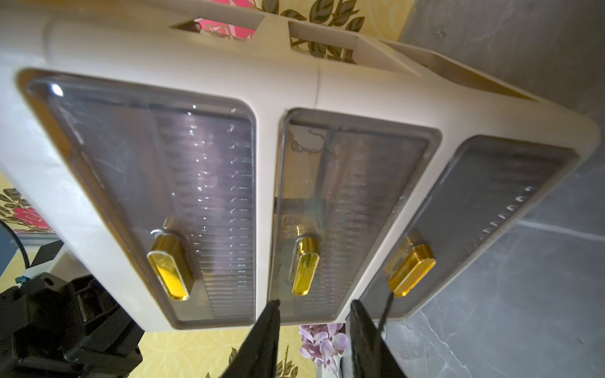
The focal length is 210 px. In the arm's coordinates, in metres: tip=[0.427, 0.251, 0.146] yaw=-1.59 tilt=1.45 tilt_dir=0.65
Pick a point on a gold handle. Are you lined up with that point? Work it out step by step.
Gold handle: at (167, 257)
Spot straight below the gripper: (555, 310)
Error right in the picture ≈ -0.009 m
Error up in the picture ≈ 0.021 m
Picture right, in the arm's axes = (cos(yaw), sin(yaw)) = (cos(-1.59), sin(-1.59)) = (-0.019, -1.000)
Picture up, in the arm's axes = (-sin(yaw), cos(yaw)) = (1.000, -0.019)
Move = error right × picture right + error up × picture up = -0.009 × (-0.019, -1.000) + 0.021 × (1.000, -0.019) = (0.021, 0.009) m
Goal = tip + move = (0.427, 0.251) + (0.021, 0.009) = (0.448, 0.260) m
Distance to move = √(0.021² + 0.009²) = 0.023 m
Lined up (within 0.02 m)? 0.023 ≥ 0.02, so no
